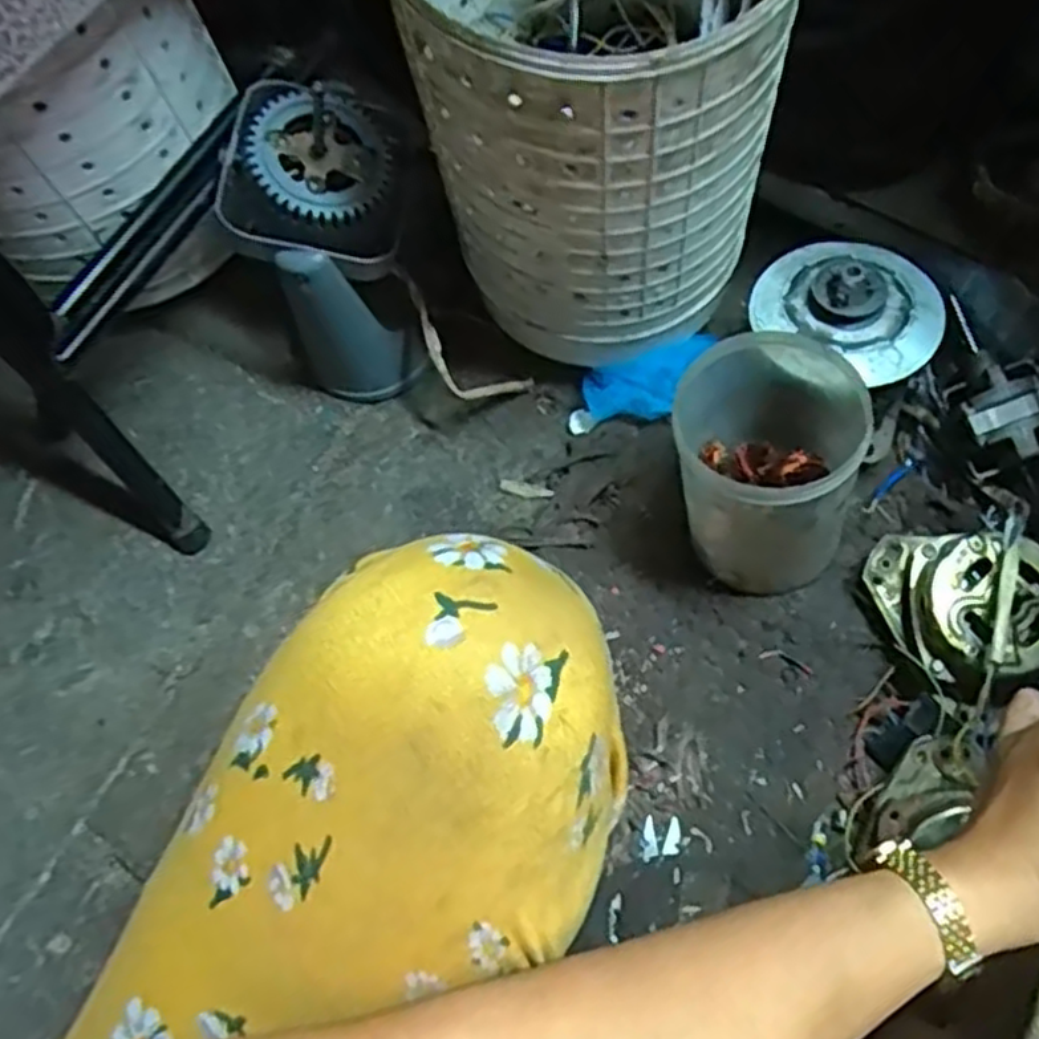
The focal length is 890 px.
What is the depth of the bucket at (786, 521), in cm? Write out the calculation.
Endpoints: (771, 331), (771, 595)
Real span ≈ 20.5 cm
Span in pixels = 595 − 331 = 264 px
Depth = focal length × real span / span in pixels = 890 × 20.5 / 264 = 69.1 cm
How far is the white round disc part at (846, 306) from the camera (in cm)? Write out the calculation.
Endpoints: (767, 268), (936, 352)
Real span ≈ 15.1 cm
Span in pixels = √((936 − 767)² + (352 − 268)²) = 189 px
Depth = focal length × real span / span in pixels = 890 × 15.1 / 189 = 71.1 cm
